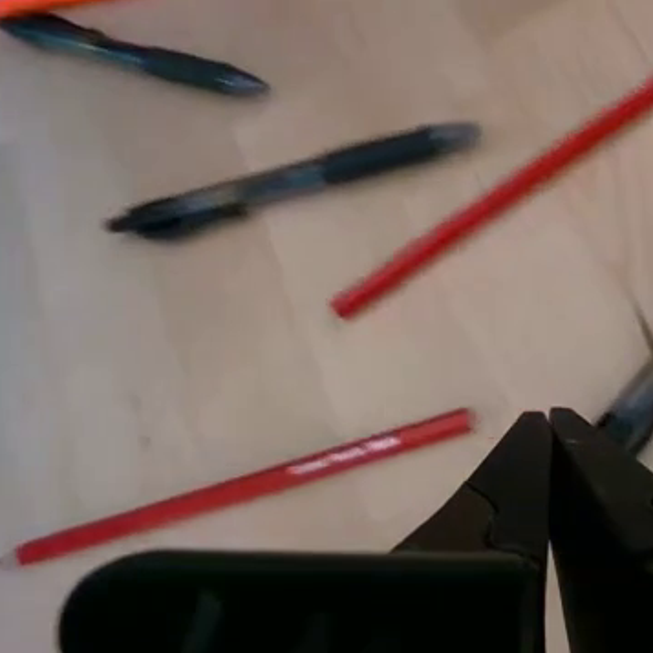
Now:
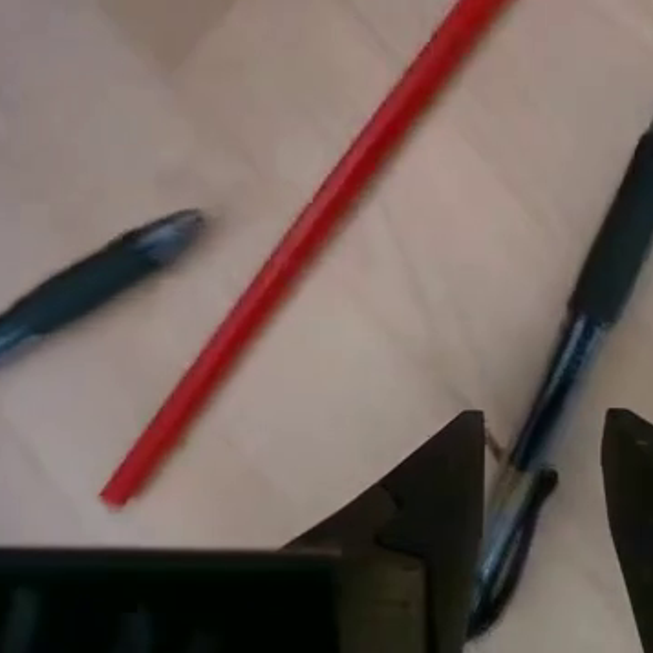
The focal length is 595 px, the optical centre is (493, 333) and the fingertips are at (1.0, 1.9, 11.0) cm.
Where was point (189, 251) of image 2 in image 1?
[456, 154]
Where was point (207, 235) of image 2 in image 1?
[474, 146]
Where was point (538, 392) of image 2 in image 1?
out of view
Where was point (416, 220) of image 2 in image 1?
[634, 171]
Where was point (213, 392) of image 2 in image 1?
[435, 258]
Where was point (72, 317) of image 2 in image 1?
[357, 176]
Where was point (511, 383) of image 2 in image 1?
out of view
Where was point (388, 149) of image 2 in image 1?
[628, 120]
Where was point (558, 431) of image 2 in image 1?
out of view
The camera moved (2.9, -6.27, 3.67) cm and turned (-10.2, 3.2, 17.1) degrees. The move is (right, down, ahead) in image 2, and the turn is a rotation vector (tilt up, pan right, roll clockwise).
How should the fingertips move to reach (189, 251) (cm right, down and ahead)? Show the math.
Same point in image 1: (456, 154)
Lens distortion: small
Without the rotation = (456, 154) rotated by (10.2, -3.2, -17.1) degrees = (347, 56)
Shift in y = 56 - 251 = -195 px
Pixels from centre = 56 - 333 = -277 px
Depth = (focal length * move down - pixels from centre * move ahead) / shift = (595 * (-6.27) - (-277) * 3.67) / (-195) = (-3730.65 - (-1016.59)) / (-195) = -2714.06 / (-195) = 13.9 cm
Right of the camera = (x - centre x) * depth / focal length = (189 - 493) * 13.9 / 595 = -7.1 cm
Down from the camera = (y - centre y) * depth / focal length = (251 - 333) * 13.9 / 595 = -1.9 cm
Offset = (right, down, depth) - fingertips = (-7.1, -1.9, 13.9) - (1.0, 1.9, 11.0) = (-8.1, -3.8, 2.9) cm
Would closing now pinch that exact spot? no
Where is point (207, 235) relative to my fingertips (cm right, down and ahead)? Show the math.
Same point in image 1: (474, 146)
Lens distortion: small
Without the rotation = (474, 146) rotated by (10.2, -3.2, -17.1) degrees = (363, 42)
Shift in y = 42 - 235 = -193 px
Pixels from centre = 42 - 333 = -291 px
Depth = (focal length * move down - pixels from centre * move ahead) / shift = (595 * (-6.27) - (-291) * 3.67) / (-193) = (-3730.65 - (-1067.97)) / (-193) = -2662.68 / (-193) = 13.8 cm
Right of the camera = (x - centre x) * depth / focal length = (207 - 493) * 13.8 / 595 = -6.6 cm
Down from the camera = (y - centre y) * depth / focal length = (235 - 333) * 13.8 / 595 = -2.3 cm
Offset = (right, down, depth) - fingertips = (-6.6, -2.3, 13.8) - (1.0, 1.9, 11.0) = (-7.6, -4.2, 2.8) cm
Would closing now pinch that exact spot? no
